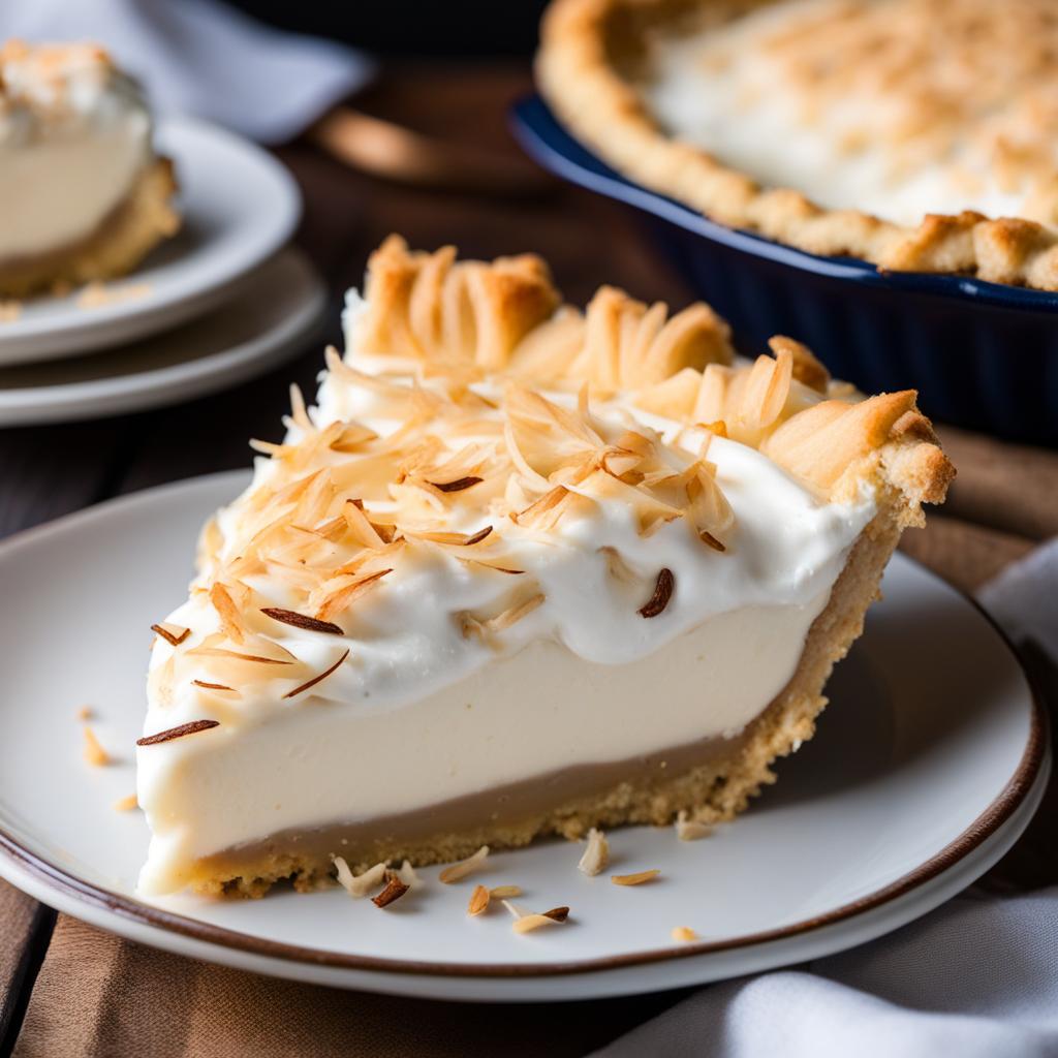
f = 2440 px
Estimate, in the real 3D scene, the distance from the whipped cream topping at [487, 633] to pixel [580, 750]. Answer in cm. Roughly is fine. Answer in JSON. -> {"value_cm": 3}
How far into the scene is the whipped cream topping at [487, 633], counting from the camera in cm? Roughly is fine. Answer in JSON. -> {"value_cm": 37}
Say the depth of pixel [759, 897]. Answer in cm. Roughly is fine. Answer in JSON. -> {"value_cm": 37}
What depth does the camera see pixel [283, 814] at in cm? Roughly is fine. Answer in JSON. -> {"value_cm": 38}
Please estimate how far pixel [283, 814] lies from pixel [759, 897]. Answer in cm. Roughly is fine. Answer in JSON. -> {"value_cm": 7}
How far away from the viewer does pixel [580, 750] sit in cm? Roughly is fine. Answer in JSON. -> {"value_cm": 39}
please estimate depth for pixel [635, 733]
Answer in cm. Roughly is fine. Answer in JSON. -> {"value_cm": 40}
